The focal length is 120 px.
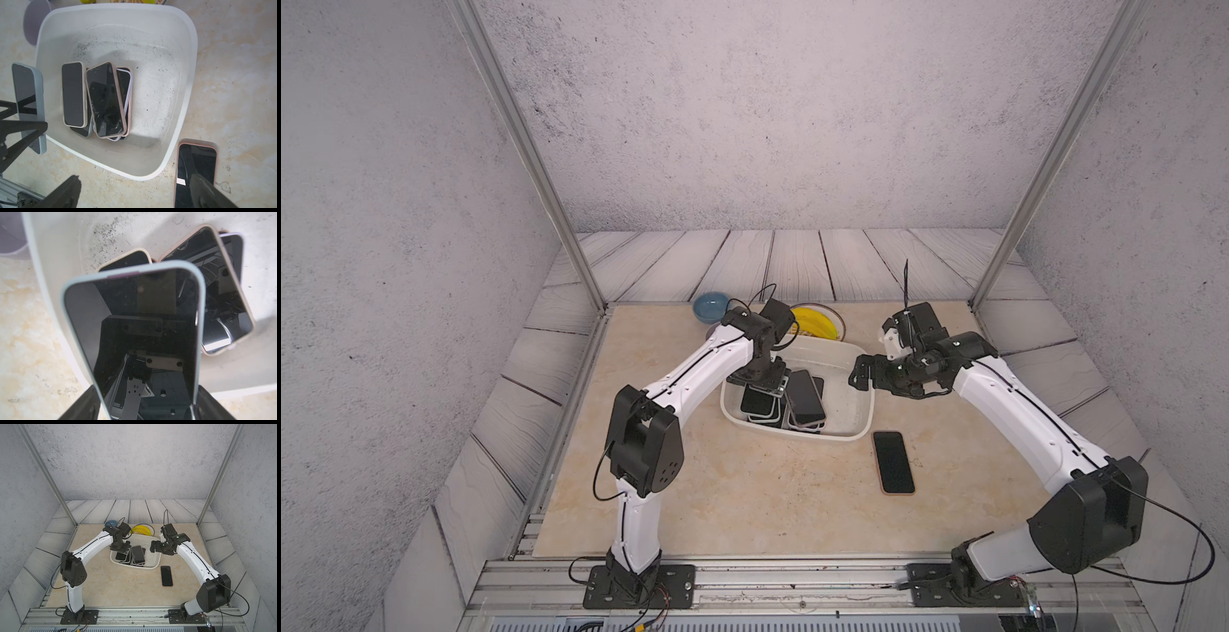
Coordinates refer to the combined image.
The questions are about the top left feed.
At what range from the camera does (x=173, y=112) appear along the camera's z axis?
23.7 centimetres

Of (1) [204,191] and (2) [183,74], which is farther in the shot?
(2) [183,74]

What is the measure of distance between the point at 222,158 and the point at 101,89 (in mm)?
280

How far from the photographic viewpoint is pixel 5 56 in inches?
18.02

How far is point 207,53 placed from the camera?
23.5cm

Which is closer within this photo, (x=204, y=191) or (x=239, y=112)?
(x=204, y=191)

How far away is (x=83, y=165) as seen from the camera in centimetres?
34.3

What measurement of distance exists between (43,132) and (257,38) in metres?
0.397

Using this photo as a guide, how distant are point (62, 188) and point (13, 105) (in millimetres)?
225

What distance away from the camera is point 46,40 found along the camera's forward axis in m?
0.274

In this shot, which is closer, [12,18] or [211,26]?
[211,26]

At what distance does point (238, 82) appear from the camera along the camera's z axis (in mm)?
219

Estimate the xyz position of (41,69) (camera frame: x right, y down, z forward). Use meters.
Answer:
(-0.236, -0.077, 0.282)

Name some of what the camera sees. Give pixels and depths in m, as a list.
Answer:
- pink-cased phone [201, 162]: 0.233 m
- storage box [178, 54]: 0.243 m

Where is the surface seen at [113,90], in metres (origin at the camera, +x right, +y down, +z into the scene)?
(-0.053, -0.026, 0.247)

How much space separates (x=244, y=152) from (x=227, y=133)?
4.3 cm

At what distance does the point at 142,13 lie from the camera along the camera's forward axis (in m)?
0.212

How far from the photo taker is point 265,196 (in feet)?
0.677
